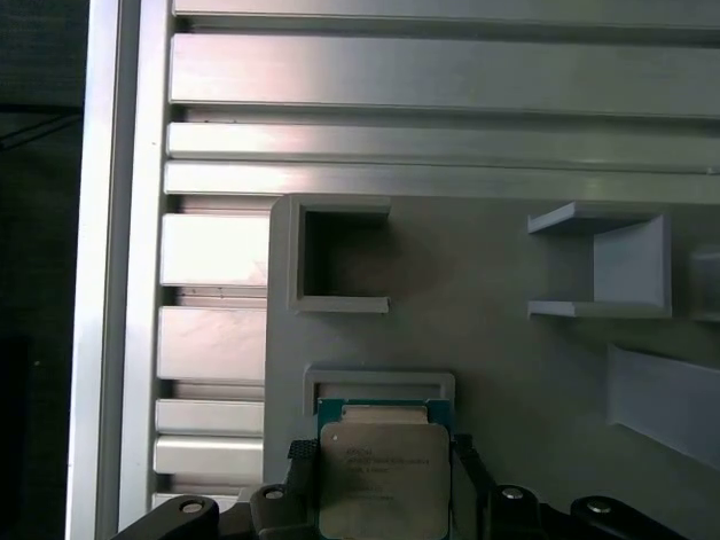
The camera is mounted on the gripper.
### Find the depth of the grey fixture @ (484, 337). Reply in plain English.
The z-distance from the camera to the grey fixture @ (484, 337) is 18.7 cm.

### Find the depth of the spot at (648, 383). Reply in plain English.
The z-distance from the camera to the spot at (648, 383) is 16.5 cm.

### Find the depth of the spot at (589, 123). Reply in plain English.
The z-distance from the camera to the spot at (589, 123) is 20.0 cm.

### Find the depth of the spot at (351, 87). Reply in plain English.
The z-distance from the camera to the spot at (351, 87) is 19.9 cm.

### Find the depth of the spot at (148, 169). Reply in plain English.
The z-distance from the camera to the spot at (148, 169) is 19.7 cm.

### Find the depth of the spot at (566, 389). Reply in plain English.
The z-distance from the camera to the spot at (566, 389) is 18.6 cm.

